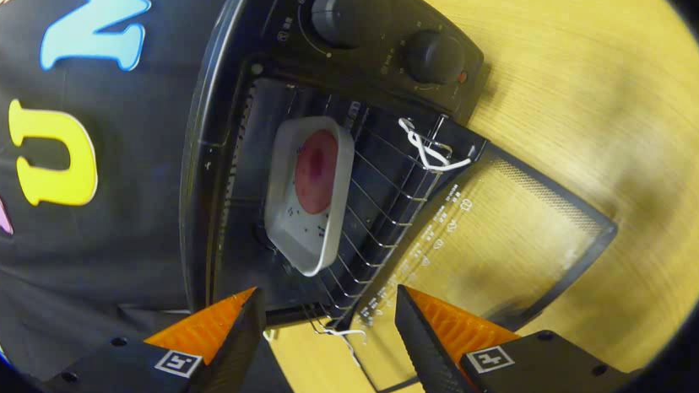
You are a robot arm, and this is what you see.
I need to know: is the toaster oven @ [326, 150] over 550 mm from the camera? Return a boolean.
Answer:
False
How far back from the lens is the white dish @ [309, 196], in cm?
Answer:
25.8 cm
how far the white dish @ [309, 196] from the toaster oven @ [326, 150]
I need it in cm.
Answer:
5.6 cm
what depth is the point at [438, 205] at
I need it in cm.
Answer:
23.2 cm
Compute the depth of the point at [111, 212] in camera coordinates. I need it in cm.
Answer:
48.2 cm
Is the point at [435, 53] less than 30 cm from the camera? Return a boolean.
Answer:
True
